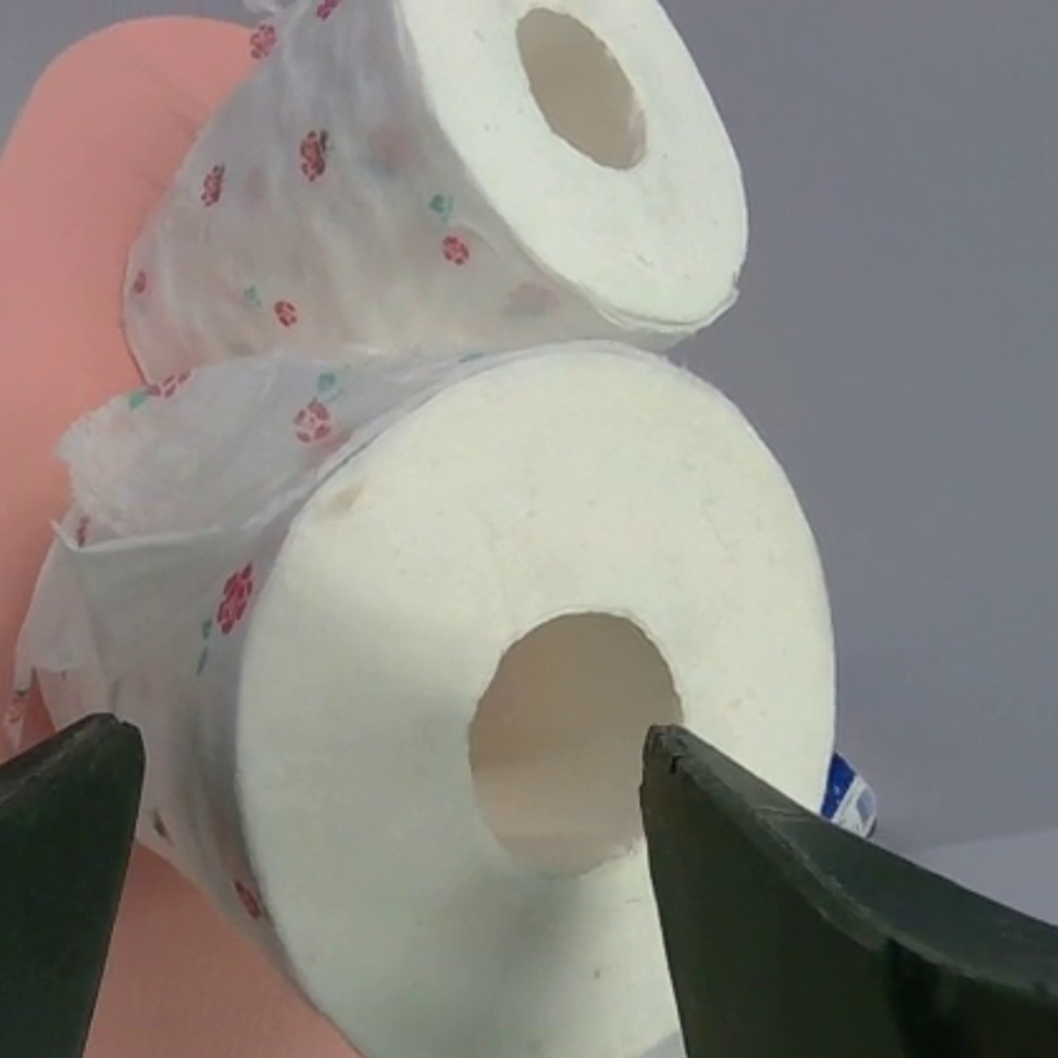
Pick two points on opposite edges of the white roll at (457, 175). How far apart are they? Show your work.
Physical size ≈ 13.6 cm
Opposite edges: (166, 192), (737, 160)
Apparent size = √((737 − 166)² + (192 − 160)²) = 572 px
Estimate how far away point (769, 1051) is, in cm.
9.3
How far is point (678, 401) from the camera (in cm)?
15.3
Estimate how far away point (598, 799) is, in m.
0.168
